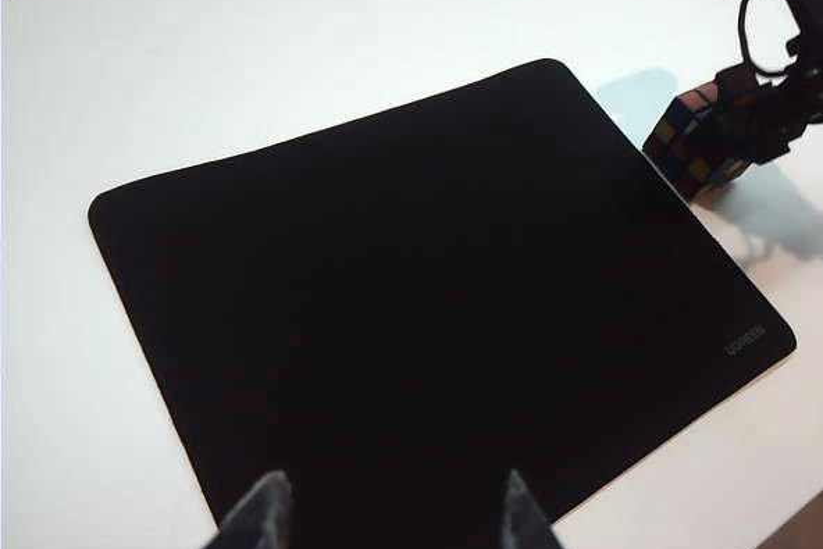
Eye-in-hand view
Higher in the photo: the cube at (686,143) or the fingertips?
The cube at (686,143).
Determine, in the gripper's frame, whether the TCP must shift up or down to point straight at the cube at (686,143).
Down.
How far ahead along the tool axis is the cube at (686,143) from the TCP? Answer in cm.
Around 36.8 centimetres.
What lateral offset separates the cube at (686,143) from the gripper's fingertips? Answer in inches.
6.7 inches right.
